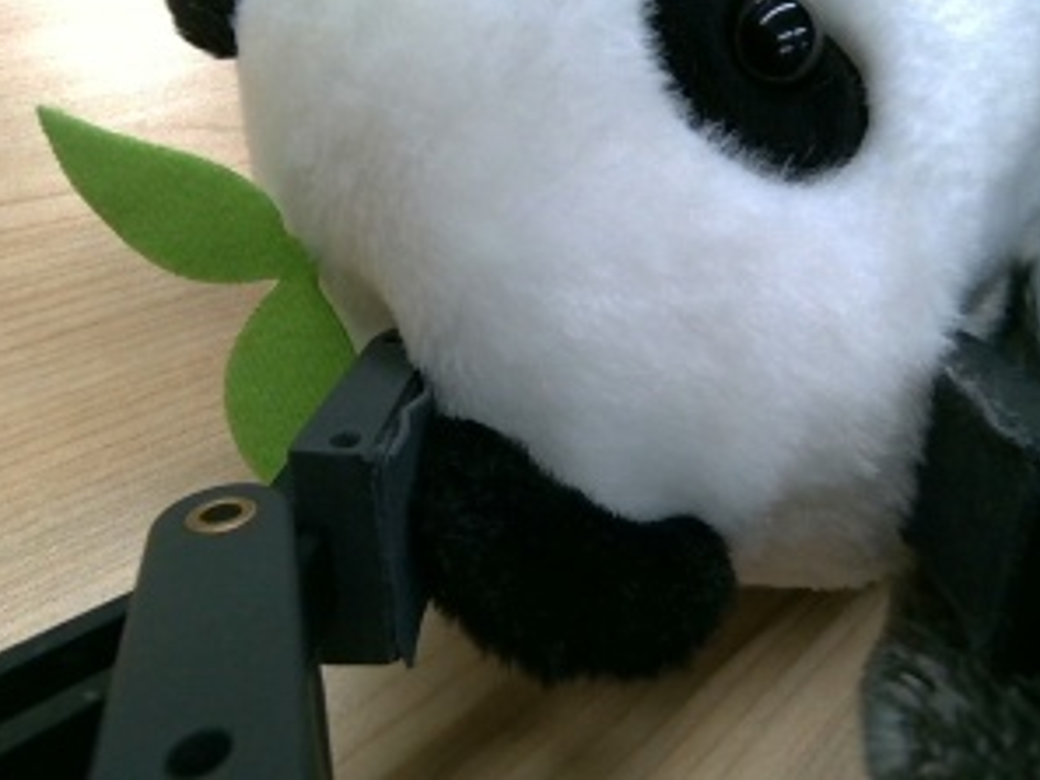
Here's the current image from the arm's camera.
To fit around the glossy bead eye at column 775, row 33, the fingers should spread 11 mm.
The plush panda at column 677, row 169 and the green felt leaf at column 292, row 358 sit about 60 mm from each other.
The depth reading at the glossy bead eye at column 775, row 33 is 88 mm.
